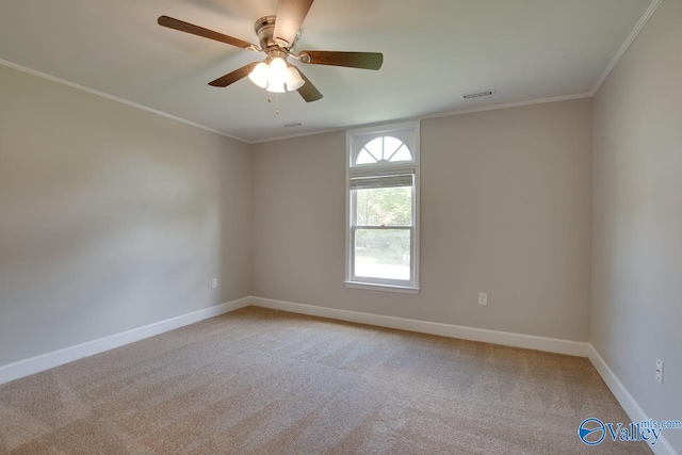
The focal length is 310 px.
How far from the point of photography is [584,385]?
2482 millimetres

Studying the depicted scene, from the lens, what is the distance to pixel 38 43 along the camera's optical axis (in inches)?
86.4

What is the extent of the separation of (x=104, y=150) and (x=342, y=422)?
329 cm

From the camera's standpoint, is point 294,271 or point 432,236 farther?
point 294,271

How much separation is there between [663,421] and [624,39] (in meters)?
2.34

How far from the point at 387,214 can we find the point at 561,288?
6.42 ft

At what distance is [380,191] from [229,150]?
2.27 m

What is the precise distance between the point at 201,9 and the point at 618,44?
273cm

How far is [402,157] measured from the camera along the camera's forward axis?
12.6ft

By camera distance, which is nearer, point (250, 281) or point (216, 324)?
point (216, 324)

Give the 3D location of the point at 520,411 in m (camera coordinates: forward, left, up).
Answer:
(2.15, -1.23, -1.26)

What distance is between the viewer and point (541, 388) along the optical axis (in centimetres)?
244

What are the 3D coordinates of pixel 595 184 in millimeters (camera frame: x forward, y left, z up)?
(2879, -2336, 392)

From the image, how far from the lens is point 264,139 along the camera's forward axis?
4.71 m

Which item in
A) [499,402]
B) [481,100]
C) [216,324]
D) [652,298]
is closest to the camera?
[652,298]

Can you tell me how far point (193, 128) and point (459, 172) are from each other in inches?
130

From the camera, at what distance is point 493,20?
1918 millimetres

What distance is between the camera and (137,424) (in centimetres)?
199

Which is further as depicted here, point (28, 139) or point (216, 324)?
point (216, 324)

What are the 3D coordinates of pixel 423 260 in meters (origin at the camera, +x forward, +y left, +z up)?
(3.68, -0.97, -0.39)

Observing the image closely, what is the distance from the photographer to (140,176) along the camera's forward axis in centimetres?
342

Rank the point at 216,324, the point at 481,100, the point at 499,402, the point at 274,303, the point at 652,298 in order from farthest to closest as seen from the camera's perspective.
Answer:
1. the point at 274,303
2. the point at 216,324
3. the point at 481,100
4. the point at 499,402
5. the point at 652,298

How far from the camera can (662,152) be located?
1764mm
